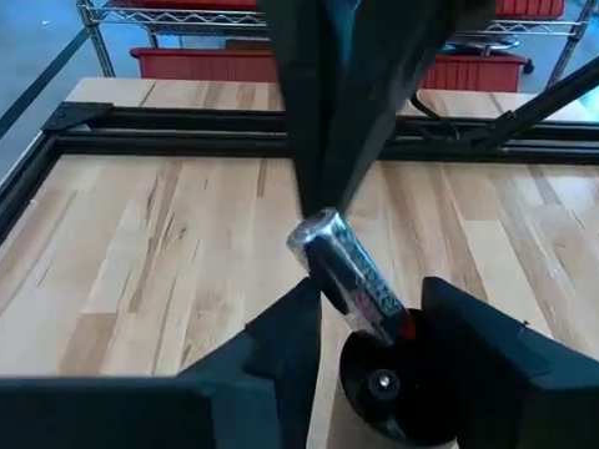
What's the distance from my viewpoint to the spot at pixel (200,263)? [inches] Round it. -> ~15 inches
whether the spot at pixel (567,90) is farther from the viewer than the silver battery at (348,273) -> yes
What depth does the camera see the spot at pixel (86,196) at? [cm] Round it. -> ~44 centimeters
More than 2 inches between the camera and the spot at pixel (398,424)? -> yes
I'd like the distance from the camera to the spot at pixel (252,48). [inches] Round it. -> ~42 inches
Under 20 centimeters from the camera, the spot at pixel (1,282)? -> no
